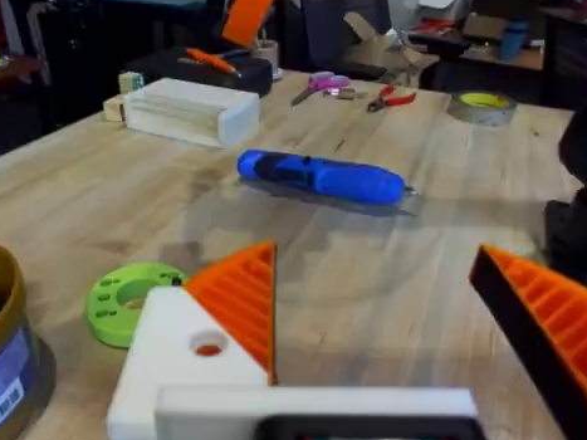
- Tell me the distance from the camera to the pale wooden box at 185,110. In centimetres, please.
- 68.6 cm.
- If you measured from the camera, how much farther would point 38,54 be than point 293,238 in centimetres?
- 176.6 cm.
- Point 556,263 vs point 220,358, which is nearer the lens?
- Point 220,358.
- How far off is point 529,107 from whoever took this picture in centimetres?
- 87.4 cm.
